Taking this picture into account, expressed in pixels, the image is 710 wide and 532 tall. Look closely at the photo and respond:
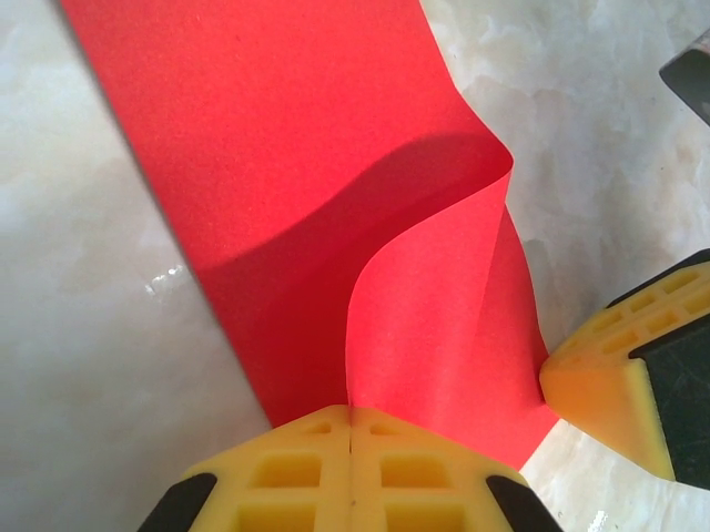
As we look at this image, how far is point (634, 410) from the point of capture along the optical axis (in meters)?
0.11

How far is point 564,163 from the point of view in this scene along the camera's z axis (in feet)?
0.55

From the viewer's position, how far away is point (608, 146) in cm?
18.6

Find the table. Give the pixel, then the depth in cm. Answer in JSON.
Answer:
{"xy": [605, 144], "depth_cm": 18.4}

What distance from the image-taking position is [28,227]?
7.5cm

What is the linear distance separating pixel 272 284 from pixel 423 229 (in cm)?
4.6

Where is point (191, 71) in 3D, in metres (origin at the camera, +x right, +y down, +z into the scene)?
(-0.033, -0.042, 0.092)

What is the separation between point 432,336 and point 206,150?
0.07 meters

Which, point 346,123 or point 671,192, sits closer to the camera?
point 346,123

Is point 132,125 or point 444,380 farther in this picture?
point 444,380

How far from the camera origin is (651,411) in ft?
0.34

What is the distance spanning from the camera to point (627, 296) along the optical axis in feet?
0.51

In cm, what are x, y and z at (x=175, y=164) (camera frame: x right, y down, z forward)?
(-3.5, -2.2, 8.9)

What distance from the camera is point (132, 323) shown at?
8.3 cm

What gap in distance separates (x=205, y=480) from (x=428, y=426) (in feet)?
0.23

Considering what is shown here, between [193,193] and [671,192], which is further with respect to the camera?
[671,192]

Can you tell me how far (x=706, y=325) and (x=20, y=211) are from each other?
142 mm

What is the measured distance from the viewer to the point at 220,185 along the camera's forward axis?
0.09 metres
